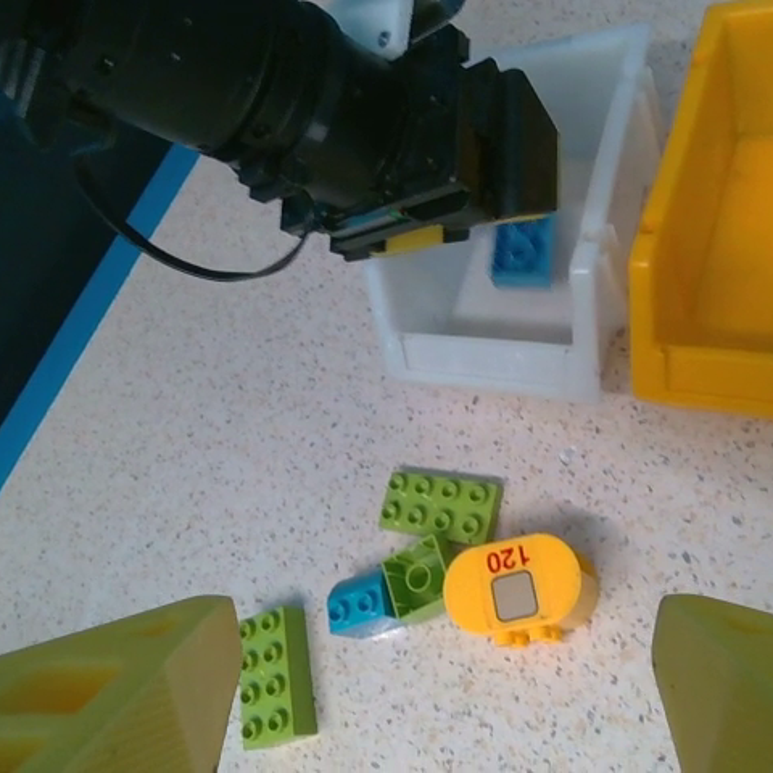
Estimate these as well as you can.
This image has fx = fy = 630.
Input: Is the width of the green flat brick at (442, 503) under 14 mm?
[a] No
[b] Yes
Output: a
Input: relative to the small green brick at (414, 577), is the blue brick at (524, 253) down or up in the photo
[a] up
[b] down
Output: a
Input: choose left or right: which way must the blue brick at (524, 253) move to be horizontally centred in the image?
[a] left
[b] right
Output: a
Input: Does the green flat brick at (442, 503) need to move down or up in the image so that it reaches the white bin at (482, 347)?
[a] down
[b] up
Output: b
